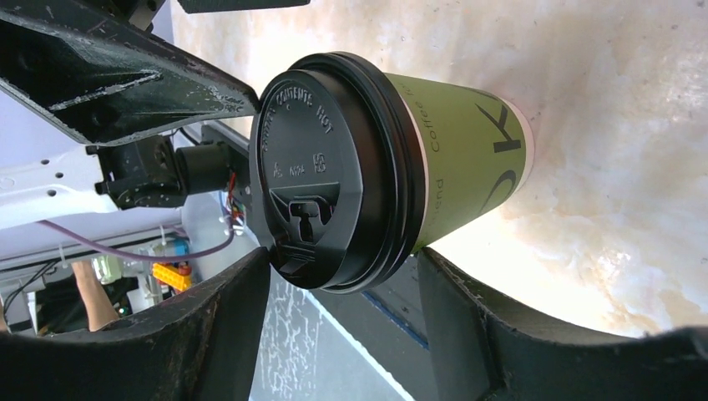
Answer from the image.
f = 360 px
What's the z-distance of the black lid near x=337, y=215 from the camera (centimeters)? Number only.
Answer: 11.2
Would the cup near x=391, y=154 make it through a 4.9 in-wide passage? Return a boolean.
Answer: true
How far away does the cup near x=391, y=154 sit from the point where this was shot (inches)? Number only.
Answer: 4.2
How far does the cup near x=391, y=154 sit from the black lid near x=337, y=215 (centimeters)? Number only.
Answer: 2.5
